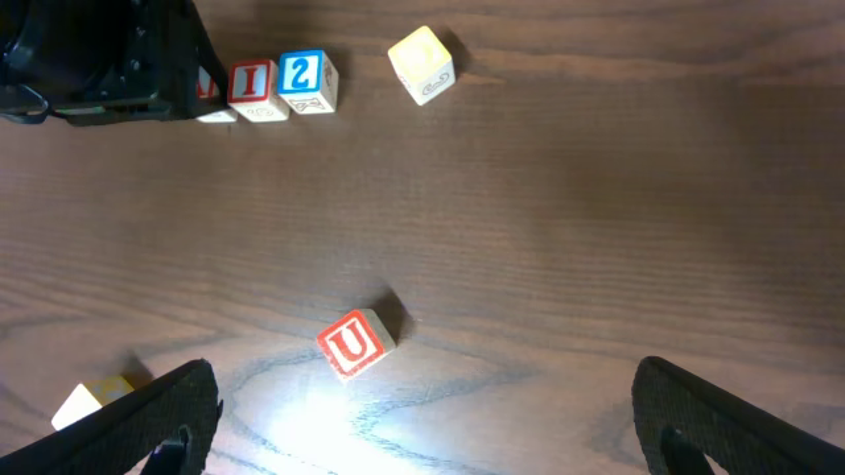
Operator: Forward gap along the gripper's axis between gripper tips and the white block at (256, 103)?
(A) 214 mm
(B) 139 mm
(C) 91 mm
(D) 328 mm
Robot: A
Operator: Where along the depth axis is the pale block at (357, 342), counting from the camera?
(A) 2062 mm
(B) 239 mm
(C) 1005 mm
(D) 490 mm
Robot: B
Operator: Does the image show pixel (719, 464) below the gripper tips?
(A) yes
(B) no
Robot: A
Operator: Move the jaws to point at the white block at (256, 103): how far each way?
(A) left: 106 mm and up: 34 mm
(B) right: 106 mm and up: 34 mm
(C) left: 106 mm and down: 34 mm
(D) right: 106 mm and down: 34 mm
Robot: A
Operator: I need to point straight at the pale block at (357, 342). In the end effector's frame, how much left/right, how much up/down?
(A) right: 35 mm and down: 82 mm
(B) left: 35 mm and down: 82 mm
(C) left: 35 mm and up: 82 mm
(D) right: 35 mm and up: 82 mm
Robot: B
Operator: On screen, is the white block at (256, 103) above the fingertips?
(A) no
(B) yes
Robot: B
